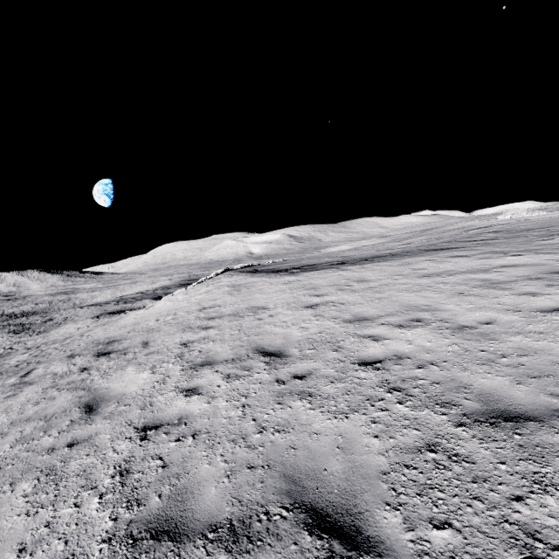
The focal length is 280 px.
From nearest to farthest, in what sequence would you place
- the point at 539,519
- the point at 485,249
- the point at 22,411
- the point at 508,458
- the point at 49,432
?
the point at 539,519, the point at 508,458, the point at 49,432, the point at 22,411, the point at 485,249

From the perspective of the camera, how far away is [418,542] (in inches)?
90.9

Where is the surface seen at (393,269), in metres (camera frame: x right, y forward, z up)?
(4.74, 11.63, 0.42)

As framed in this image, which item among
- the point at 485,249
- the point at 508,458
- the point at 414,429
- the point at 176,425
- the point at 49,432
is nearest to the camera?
the point at 508,458

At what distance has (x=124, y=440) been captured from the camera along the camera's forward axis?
4609 mm

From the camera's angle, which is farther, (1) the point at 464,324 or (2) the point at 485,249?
(2) the point at 485,249

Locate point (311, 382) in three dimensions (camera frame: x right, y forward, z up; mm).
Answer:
(585, 5133, -1885)

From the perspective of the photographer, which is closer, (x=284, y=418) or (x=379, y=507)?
(x=379, y=507)

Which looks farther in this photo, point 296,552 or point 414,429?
point 414,429

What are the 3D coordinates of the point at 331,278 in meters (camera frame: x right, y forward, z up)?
(2.31, 12.41, 0.06)

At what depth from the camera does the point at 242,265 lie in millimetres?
31984

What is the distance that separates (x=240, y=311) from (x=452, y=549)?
9173 millimetres

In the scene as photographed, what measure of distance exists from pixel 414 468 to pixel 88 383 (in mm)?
8448

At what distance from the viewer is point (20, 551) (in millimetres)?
2988

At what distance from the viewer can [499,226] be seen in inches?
733

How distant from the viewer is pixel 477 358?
4746 mm

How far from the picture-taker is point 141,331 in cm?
1262

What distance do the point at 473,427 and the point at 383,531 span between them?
1.74 meters

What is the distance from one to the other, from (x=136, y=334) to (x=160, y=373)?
618 cm

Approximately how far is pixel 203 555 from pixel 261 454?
1.22 metres

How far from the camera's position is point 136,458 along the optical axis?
4.07 m

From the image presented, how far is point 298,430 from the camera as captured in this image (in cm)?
396

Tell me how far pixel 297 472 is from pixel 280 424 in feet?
3.12
